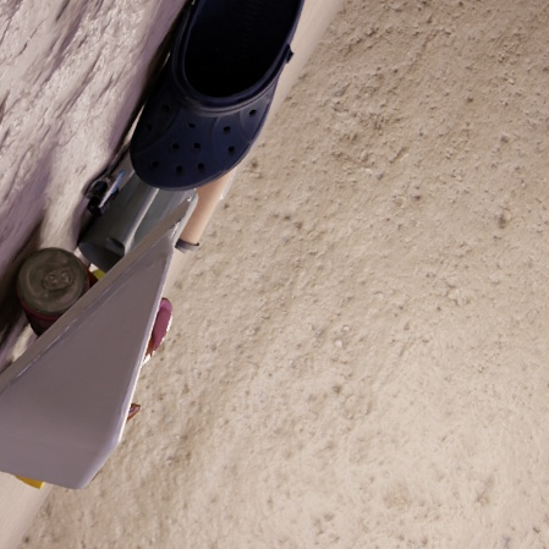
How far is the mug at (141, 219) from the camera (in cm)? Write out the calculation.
Opposite edges: (99, 270), (193, 190)
Real size ≈ 11.9 cm
Apparent size = √((193 - 99)² + (270 - 190)²) = 123 px
Focal length ≈ 1120 px
Distance = focal length · real size / apparent size = 1120 · 11.9 / 123 = 108.4 cm
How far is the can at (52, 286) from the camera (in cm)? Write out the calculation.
Opposite edges: (24, 317), (84, 262)
Real size ≈ 6.7 cm
Apparent size = √((84 - 24)² + (317 - 262)²) = 81 px
Distance = focal length · real size / apparent size = 1120 · 6.7 / 81 = 92.6 cm
